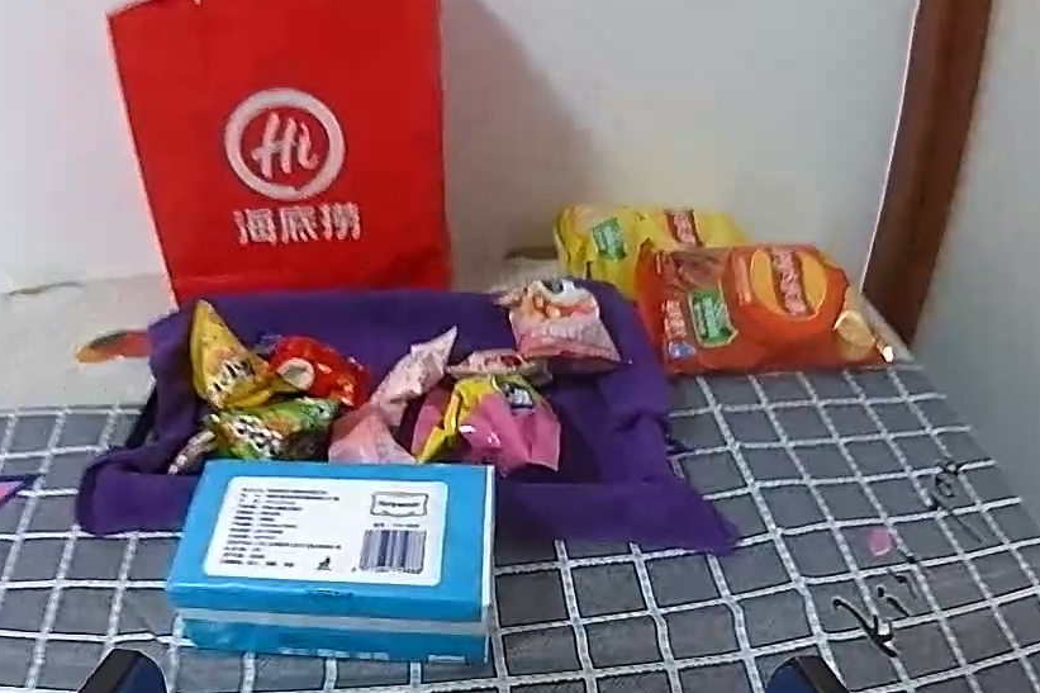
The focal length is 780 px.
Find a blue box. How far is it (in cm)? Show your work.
Position in the image: (293, 558)
Endpoints: (328, 654), (333, 465)
Size in pixels = sqrt((333 - 328)^2 + (654 - 465)^2) = 189 px
Physical size: about 9.5 cm
Distance = focal length * physical size / size in pixels = 780 * 9.5 / 189 = 39.2 cm
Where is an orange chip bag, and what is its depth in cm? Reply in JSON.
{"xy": [715, 307], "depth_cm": 53.9}
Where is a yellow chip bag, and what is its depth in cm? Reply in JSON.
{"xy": [602, 243], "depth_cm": 60.1}
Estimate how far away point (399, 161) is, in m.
0.53
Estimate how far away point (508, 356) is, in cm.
53.0
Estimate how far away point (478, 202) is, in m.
0.68
